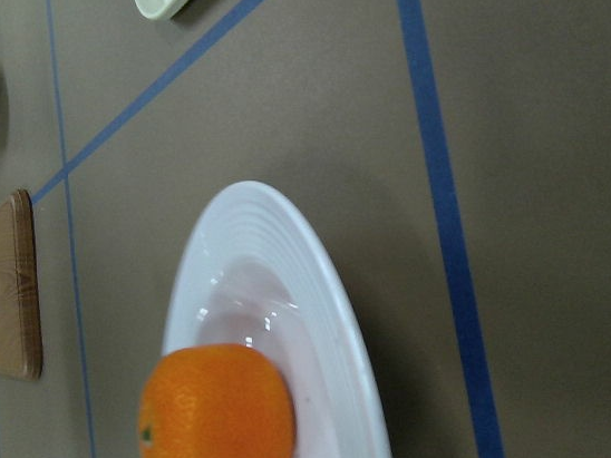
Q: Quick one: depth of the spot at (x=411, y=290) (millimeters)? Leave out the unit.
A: 195
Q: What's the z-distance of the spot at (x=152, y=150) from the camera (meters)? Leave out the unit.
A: 0.360
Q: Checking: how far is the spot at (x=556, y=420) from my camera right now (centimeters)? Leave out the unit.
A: 15.6
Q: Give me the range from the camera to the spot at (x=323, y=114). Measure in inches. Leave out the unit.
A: 9.1
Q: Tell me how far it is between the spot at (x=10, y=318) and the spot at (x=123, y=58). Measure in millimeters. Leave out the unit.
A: 383
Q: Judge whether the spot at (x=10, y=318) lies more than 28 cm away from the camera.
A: yep
